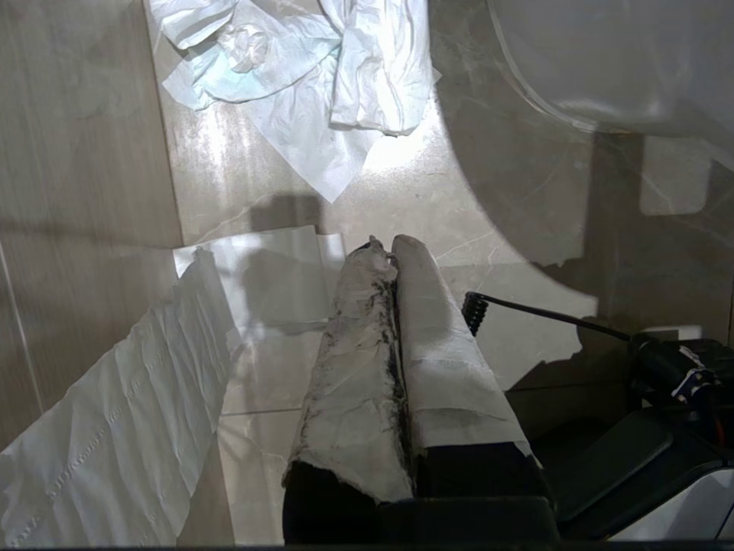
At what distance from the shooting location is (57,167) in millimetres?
327

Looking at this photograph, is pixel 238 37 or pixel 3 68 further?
pixel 238 37

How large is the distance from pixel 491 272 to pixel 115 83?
42.3 centimetres

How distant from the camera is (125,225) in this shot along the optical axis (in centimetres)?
41.7

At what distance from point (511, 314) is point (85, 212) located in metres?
0.449

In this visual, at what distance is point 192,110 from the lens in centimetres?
52.1

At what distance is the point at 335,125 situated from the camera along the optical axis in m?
0.528

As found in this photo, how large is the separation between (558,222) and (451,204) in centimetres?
12.1

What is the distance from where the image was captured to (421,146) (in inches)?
21.27

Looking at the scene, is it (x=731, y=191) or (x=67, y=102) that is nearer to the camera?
(x=67, y=102)

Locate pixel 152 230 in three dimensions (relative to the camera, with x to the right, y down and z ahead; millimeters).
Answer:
(-209, -44, 475)

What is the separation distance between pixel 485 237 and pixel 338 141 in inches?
7.62

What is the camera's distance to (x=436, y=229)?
56.1 cm

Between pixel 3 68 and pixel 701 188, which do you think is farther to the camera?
pixel 701 188

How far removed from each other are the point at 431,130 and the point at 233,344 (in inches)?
13.03

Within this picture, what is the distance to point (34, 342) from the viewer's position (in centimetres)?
28.5

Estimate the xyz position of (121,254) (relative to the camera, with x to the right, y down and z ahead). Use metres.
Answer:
(-0.206, -0.018, 0.406)

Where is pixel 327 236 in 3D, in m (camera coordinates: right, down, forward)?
(-0.044, -0.044, 0.558)

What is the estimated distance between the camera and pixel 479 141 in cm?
54.2

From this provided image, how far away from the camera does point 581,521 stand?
385mm

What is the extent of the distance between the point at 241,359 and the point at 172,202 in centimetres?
19.8
